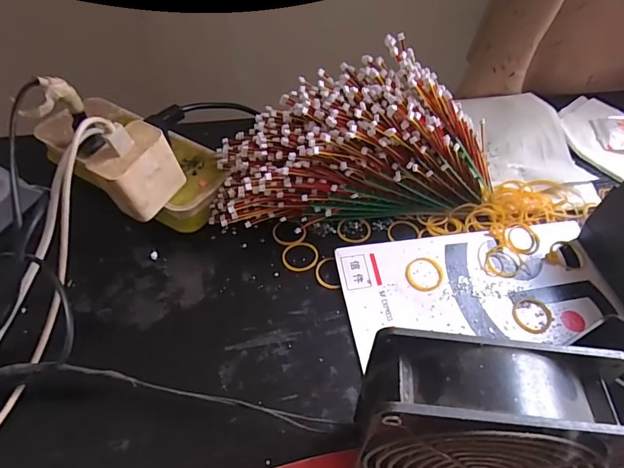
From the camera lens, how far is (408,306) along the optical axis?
0.33 meters

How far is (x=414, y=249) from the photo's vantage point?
0.36m

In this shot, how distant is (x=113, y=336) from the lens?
0.30 metres

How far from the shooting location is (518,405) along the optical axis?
6.57 inches

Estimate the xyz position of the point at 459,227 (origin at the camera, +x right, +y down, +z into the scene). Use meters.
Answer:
(0.138, -0.006, 0.380)

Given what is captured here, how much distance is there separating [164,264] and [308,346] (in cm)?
13.9

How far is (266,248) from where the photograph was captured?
1.193ft

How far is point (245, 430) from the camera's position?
27.2 cm

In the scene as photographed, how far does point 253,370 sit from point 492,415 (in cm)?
17.7

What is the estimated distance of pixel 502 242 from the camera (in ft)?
1.21

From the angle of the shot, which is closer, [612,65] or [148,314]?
[148,314]

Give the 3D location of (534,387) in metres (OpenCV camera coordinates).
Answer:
(0.096, 0.066, 0.173)

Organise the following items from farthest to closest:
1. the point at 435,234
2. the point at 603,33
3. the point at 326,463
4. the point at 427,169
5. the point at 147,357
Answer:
the point at 603,33 → the point at 435,234 → the point at 427,169 → the point at 147,357 → the point at 326,463

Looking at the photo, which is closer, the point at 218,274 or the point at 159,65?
the point at 218,274

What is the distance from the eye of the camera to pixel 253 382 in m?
0.29

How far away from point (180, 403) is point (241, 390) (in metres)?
0.04

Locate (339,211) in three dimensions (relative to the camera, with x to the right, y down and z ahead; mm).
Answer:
(25, -20, 372)

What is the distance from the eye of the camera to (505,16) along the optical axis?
1.463 ft

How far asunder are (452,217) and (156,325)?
0.888 feet

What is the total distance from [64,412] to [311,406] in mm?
155

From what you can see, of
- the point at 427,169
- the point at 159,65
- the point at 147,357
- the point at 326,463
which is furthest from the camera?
the point at 159,65

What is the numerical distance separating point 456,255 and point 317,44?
70.7 centimetres

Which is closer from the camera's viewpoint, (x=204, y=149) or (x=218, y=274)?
(x=218, y=274)
